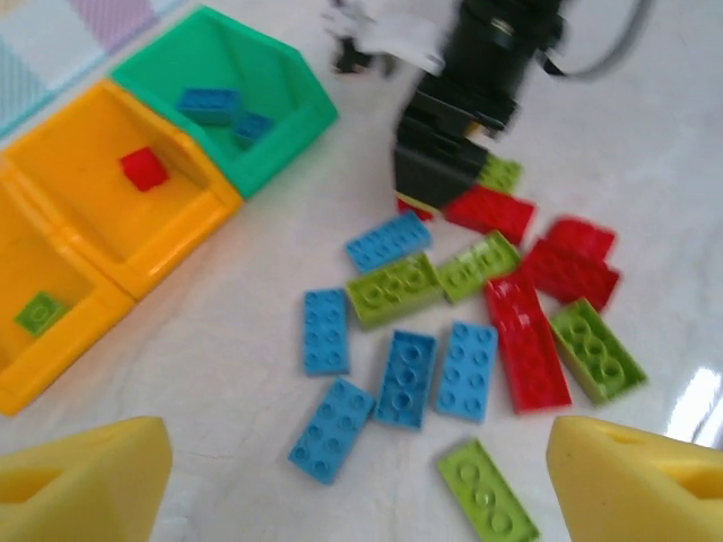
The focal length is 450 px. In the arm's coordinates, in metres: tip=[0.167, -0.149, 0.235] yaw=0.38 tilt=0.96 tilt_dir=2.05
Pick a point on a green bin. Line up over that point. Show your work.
Green bin: at (281, 107)
Where the gripper would land: (406, 487)
Offset right in the picture ≈ -0.106 m
Offset up in the picture ≈ 0.354 m
Picture right, in the arm's axes = (cos(yaw), sin(yaw)) = (cos(0.38), sin(0.38)) = (0.929, 0.371)
Picture up, in the arm's axes = (-sin(yaw), cos(yaw)) = (-0.371, 0.929)
Move = offset right · picture right + offset up · picture up = -0.106 · (0.929, 0.371) + 0.354 · (-0.371, 0.929) = (-0.230, 0.290) m
New position = tip + move = (0.167, -0.149) + (-0.230, 0.290) = (-0.063, 0.141) m
Distance to move = √((-0.230)² + 0.290²) = 0.370 m
Already lined up (within 0.02 m)? 0.370 ≥ 0.02, so no
